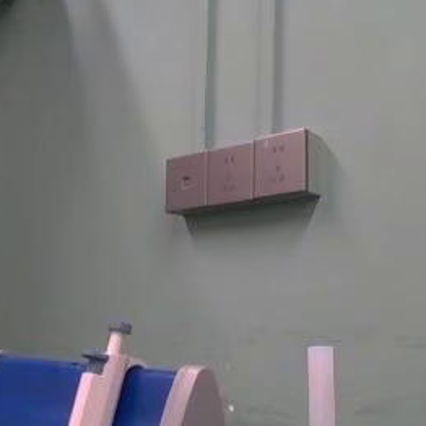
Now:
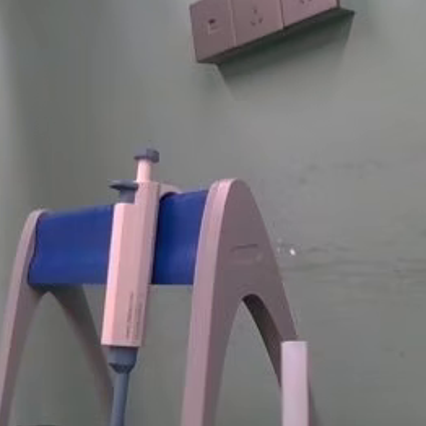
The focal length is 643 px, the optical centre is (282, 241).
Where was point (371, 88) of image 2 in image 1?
[327, 267]
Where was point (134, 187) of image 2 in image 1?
[104, 359]
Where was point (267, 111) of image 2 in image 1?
[226, 269]
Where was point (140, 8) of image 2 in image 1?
[118, 151]
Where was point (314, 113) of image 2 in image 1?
[271, 279]
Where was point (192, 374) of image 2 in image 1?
out of view
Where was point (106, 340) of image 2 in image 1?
out of view
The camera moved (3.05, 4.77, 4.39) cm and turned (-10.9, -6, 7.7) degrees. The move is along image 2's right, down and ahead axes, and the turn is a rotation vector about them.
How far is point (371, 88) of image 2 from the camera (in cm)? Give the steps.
Same point in image 1: (327, 267)
Lens distortion: small
Corrected for the turn = (327, 267) rotated by (10.9, 6, -7.7) degrees = (391, 133)
Shift in y = 133 − 88 = 45 px
Pixels from centre = 133 − 241 = -108 px
Depth = (focal length × move down − pixels from centre × move ahead) ÷ shift = (643 × 4.77 − (-108) × 4.39) ÷ 45 = (3067.11 − (-474.12)) ÷ 45 = 3541.23 ÷ 45 = 78.7 cm
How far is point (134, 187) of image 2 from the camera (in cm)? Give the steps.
Same point in image 1: (104, 359)
Lens distortion: small
Corrected for the turn = (104, 359) rotated by (10.9, 6, -7.7) degrees = (186, 252)
Shift in y = 252 − 187 = 65 px
Pixels from centre = 252 − 241 = 11 px
Depth = (focal length × move down − pixels from centre × move ahead) ÷ shift = (643 × 4.77 − 11 × 4.39) ÷ 65 = (3067.11 − 48.29) ÷ 65 = 3018.82 ÷ 65 = 46.4 cm
